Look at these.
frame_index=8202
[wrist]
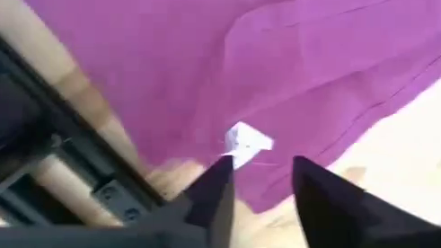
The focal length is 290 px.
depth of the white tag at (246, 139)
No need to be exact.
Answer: 201 millimeters.
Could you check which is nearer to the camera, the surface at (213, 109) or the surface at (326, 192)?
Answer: The surface at (326, 192).
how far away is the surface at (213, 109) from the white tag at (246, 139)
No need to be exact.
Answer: 31 millimeters.
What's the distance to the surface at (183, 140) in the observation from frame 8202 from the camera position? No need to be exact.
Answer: 200 millimeters.
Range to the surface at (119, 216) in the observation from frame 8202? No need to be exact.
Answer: 187 millimeters.
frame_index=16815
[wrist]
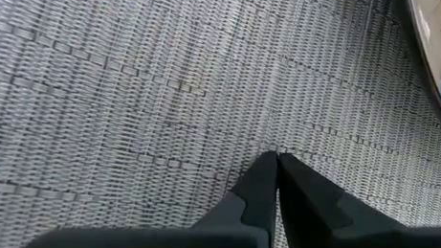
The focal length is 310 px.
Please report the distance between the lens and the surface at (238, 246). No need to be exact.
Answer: 34 millimeters.
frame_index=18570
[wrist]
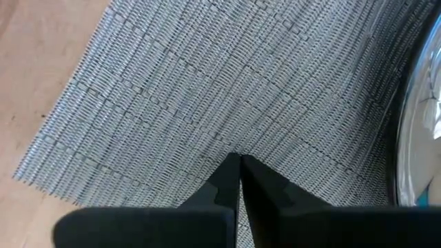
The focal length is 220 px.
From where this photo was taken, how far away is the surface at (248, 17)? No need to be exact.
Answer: 86 millimeters.
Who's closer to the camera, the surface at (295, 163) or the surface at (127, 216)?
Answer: The surface at (127, 216).
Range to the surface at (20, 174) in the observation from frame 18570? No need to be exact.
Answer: 84 millimeters.
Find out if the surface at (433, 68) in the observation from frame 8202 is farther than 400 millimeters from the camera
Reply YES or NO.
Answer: NO.
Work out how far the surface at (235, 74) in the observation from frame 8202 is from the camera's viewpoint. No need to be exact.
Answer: 187 millimeters.
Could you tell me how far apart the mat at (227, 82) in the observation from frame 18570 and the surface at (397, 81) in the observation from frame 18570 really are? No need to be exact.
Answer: 80 millimeters.
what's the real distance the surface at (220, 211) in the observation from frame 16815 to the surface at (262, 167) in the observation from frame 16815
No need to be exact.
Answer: 28 millimeters.
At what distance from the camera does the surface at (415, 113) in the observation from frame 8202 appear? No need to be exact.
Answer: 201 millimeters.
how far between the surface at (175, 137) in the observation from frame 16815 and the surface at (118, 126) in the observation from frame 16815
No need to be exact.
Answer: 15 millimeters.
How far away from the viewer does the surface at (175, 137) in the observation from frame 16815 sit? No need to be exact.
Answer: 90 millimeters.
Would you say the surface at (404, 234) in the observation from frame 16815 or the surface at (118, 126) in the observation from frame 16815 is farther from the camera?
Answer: The surface at (118, 126) in the observation from frame 16815.
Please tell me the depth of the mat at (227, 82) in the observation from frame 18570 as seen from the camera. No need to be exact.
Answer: 90 millimeters.
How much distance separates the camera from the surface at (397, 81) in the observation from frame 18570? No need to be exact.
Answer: 102 millimeters.
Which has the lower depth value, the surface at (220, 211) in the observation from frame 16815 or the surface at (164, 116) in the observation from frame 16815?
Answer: The surface at (220, 211) in the observation from frame 16815.
